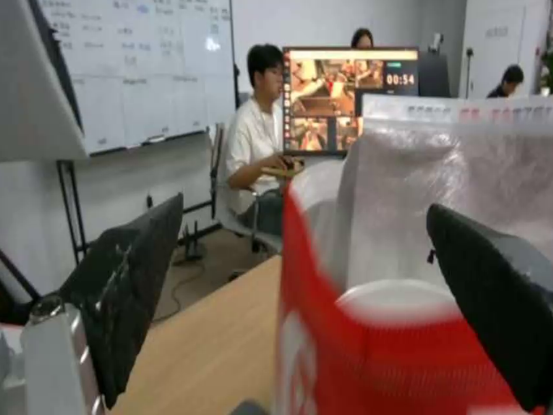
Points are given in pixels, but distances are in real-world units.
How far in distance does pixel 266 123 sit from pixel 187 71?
44.12 inches

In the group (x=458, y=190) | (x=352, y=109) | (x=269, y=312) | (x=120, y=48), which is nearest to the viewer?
(x=458, y=190)

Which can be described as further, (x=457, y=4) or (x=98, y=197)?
(x=457, y=4)

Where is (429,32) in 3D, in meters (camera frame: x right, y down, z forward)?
(2.716, -2.333, 5.605)

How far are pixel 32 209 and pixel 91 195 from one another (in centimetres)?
39.2

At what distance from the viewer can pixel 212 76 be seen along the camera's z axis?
3008 millimetres

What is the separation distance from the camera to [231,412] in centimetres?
45.5

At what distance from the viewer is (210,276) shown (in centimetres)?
275.1

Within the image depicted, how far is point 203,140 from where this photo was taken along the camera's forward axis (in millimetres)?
3220

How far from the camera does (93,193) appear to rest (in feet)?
8.31

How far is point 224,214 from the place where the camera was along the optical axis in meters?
2.14

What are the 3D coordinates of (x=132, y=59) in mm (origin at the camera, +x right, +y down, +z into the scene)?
(-1102, -851, 2442)

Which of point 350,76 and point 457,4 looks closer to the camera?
point 350,76

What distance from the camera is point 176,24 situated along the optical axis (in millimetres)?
2658

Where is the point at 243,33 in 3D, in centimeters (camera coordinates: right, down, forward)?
(-33.4, -131.7, 320.7)

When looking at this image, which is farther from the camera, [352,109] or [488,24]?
[488,24]

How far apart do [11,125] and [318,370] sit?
1623mm

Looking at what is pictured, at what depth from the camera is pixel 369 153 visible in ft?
1.33

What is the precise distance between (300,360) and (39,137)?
1.56 m

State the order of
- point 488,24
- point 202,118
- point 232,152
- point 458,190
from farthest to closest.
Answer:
point 488,24 > point 202,118 > point 232,152 > point 458,190

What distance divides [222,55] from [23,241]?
1996 mm

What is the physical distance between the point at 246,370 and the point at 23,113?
1327 mm

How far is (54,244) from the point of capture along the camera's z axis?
7.930 ft
